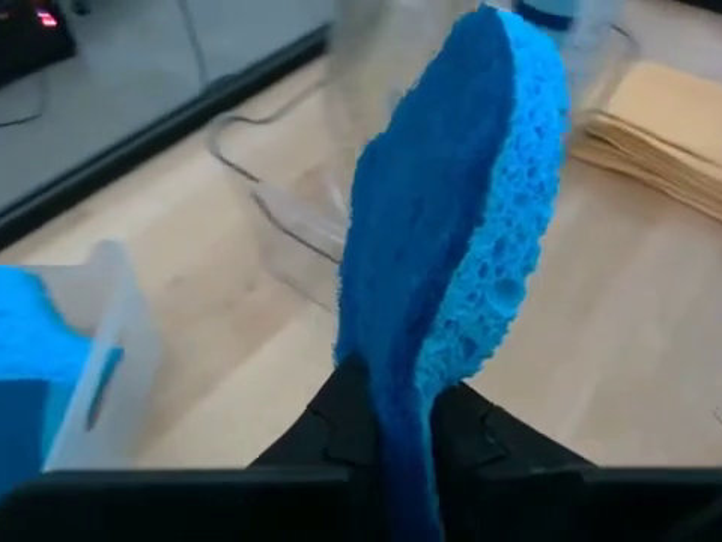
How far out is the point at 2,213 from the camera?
35.2 centimetres

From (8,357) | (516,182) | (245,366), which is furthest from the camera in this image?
(245,366)

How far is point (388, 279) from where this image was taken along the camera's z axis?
91mm

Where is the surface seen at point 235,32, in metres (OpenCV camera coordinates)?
(-0.550, -1.041, 2.101)

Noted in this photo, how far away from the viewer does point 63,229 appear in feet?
1.20

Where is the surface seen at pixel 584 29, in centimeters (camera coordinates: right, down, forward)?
(12.5, -13.6, 28.1)

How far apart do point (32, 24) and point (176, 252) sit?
214.2 cm

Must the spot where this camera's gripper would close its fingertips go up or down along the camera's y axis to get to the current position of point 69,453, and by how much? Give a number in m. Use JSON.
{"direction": "down", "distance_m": 0.064}

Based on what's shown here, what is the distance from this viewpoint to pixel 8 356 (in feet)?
0.79

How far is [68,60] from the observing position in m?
1.97

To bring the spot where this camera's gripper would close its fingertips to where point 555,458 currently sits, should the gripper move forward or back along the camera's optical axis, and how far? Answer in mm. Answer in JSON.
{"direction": "back", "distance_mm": 49}

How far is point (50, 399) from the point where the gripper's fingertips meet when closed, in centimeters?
19.0

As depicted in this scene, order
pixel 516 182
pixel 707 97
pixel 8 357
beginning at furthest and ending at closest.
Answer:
pixel 707 97 > pixel 8 357 > pixel 516 182

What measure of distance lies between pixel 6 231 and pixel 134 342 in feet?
0.57

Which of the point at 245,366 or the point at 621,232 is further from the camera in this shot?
the point at 621,232

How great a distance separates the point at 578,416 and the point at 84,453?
0.871 ft

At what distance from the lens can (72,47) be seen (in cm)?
200.1

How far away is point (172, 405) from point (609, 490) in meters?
0.29

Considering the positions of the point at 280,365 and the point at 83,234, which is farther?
the point at 83,234

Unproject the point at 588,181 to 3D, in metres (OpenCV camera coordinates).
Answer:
(0.183, -0.072, 0.401)

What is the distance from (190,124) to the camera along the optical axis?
42.8 cm

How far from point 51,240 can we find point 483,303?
379 mm

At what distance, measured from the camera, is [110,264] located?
0.26 m

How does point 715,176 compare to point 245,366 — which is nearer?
point 245,366

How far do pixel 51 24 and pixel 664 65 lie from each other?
2.25m

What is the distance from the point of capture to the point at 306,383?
0.29 metres

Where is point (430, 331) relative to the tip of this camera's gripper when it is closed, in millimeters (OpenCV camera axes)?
(7, -11, -30)
